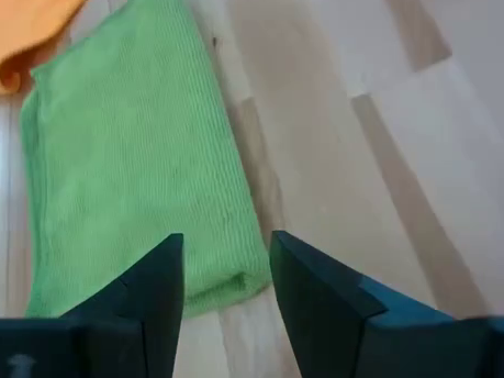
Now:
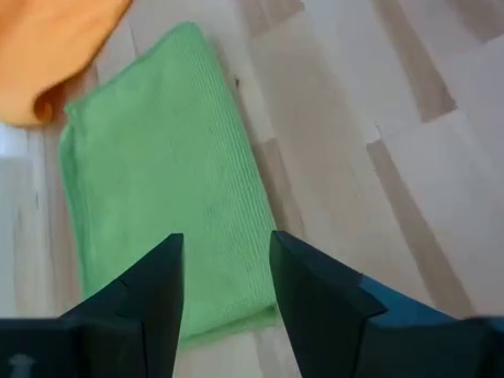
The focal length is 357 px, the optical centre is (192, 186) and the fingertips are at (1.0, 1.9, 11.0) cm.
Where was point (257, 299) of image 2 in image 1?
[220, 270]
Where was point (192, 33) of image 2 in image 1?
out of view
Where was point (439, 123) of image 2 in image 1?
[432, 73]
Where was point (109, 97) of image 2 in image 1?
[77, 57]
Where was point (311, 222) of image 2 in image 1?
[289, 191]
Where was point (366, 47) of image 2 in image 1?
out of view
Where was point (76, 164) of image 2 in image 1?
[38, 131]
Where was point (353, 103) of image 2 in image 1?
[337, 56]
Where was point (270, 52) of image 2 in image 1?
[250, 8]
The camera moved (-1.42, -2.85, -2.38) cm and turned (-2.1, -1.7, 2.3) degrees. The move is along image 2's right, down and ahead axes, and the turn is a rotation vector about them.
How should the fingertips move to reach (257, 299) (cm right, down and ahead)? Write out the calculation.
Match in image 1: (220, 270)
Lens distortion: small
Corrected for the turn = (220, 270) rotated by (2.1, 1.7, -2.3) degrees = (233, 255)
Disparity in y = 255 - 299 = -44 px
Pixels from centre = 255 - 186 = 69 px
Depth = (focal length · move down - pixels from centre · move ahead) / disparity = (357 · (-2.85) - 69 · (-2.38)) / (-44) = (-1017.45 - (-164.22)) / (-44) = -853.23 / (-44) = 19.4 cm
Right of the camera = (x - centre x) · depth / focal length = (257 - 192) · 19.4 / 357 = 3.5 cm
Down from the camera = (y - centre y) · depth / focal length = (299 - 186) · 19.4 / 357 = 6.1 cm
From the fingertips = (right, down, depth) - fingertips = (3.5, 6.1, 19.4) - (1.0, 1.9, 11.0) = (2.5, 4.2, 8.4) cm
Between the fingers? no
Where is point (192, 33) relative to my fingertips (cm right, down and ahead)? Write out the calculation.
Match in image 1: out of view, so can't triangulate
Estimated depth ≈ 26.1 cm
Right of the camera = (x - centre x) · depth / focal length = (192 - 192) · 26.1 / 357 = 0.0 cm
Down from the camera = (y - centre y) · depth / focal length = (33 - 186) · 26.1 / 357 = -11.2 cm
From the fingertips = (right, down, depth) - fingertips = (0.0, -11.2, 26.1) - (1.0, 1.9, 11.0) = (-1.0, -13.1, 15.1) cm
Between the fingers? no
